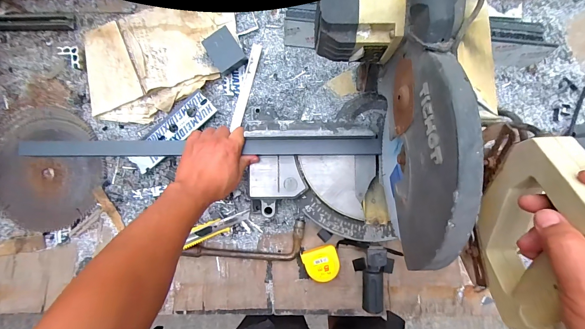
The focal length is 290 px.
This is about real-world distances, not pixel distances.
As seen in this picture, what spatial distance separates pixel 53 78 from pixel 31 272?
0.427m

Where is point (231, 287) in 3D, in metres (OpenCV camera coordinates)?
(-0.127, 0.256, 0.607)

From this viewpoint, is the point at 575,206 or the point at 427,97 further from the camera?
the point at 427,97

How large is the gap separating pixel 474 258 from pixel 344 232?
0.238 metres

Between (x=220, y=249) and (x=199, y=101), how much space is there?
0.309 m

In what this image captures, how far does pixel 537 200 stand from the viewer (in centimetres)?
26.9

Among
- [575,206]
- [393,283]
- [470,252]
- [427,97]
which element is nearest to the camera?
[575,206]

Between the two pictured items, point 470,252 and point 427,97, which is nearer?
point 427,97

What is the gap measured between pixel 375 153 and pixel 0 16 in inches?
33.65

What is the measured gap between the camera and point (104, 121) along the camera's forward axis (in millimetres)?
653

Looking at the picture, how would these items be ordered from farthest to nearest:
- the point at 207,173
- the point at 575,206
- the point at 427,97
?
1. the point at 207,173
2. the point at 427,97
3. the point at 575,206

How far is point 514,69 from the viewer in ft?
1.991

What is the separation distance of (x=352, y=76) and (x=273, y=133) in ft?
0.645

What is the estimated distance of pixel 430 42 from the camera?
0.299m

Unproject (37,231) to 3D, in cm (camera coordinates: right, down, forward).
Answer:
(-54.0, 14.2, 61.9)

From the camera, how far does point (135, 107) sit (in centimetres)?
64.6

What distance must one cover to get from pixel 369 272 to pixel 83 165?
2.103 ft

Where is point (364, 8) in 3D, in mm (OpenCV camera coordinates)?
(86, -185, 347)

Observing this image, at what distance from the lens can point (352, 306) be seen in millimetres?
605

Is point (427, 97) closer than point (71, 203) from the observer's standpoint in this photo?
Yes

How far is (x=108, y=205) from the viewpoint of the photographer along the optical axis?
2.058 ft

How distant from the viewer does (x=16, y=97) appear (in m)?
0.649

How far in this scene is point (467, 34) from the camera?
1.212 feet
